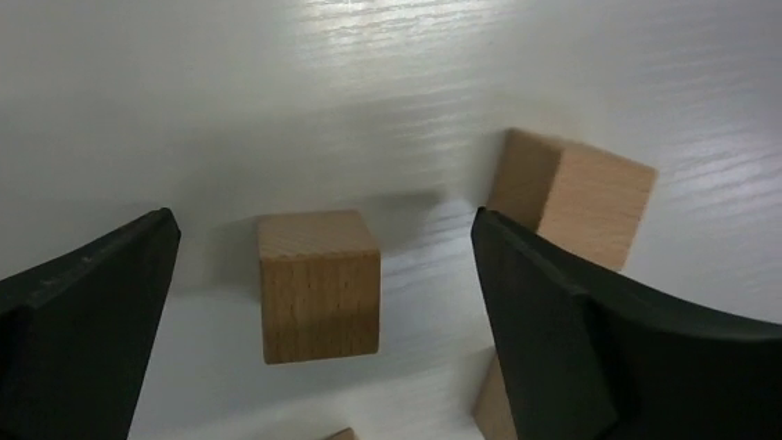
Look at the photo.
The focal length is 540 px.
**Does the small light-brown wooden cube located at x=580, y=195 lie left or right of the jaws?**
Right.

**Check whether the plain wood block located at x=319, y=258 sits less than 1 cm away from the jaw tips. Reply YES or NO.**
NO.

